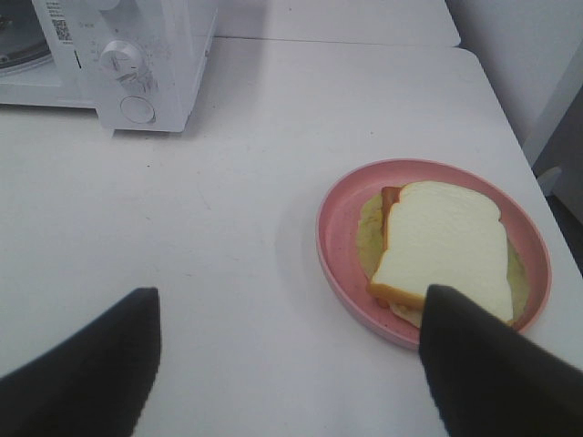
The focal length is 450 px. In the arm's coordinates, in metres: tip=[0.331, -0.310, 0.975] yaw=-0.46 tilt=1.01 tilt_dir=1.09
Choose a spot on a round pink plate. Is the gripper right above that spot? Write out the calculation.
Round pink plate: at (329, 259)
Going straight down, the gripper lands: below the picture
Error right in the picture ≈ 0.052 m
Error up in the picture ≈ 0.163 m
Picture right, in the arm's axes = (cos(yaw), sin(yaw)) = (cos(-0.46), sin(-0.46)) = (0.896, -0.444)
Picture up, in the arm's axes = (-sin(yaw), cos(yaw)) = (0.444, 0.896)
Move = error right * picture right + error up * picture up = 0.052 * (0.896, -0.444) + 0.163 * (0.444, 0.896) = (0.119, 0.123) m
Target = tip + move = (0.331, -0.310) + (0.119, 0.123) = (0.450, -0.187) m
Length of the move = sqrt(0.119^2 + 0.123^2) = 0.171 m
Lined up (within 0.02 m)? 0.171 >= 0.02, so no
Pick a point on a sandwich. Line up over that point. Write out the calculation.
Sandwich: at (447, 242)
Going straight down, the gripper lands: below the picture
Error right in the picture ≈ 0.147 m
Error up in the picture ≈ 0.156 m
Picture right, in the arm's axes = (cos(yaw), sin(yaw)) = (cos(-0.46), sin(-0.46)) = (0.896, -0.444)
Picture up, in the arm's axes = (-sin(yaw), cos(yaw)) = (0.444, 0.896)
Move = error right * picture right + error up * picture up = 0.147 * (0.896, -0.444) + 0.156 * (0.444, 0.896) = (0.201, 0.075) m
Target = tip + move = (0.331, -0.310) + (0.201, 0.075) = (0.532, -0.235) m
Length of the move = sqrt(0.201^2 + 0.075^2) = 0.215 m
Lined up before the move (within 0.02 m)? 0.215 >= 0.02, so no
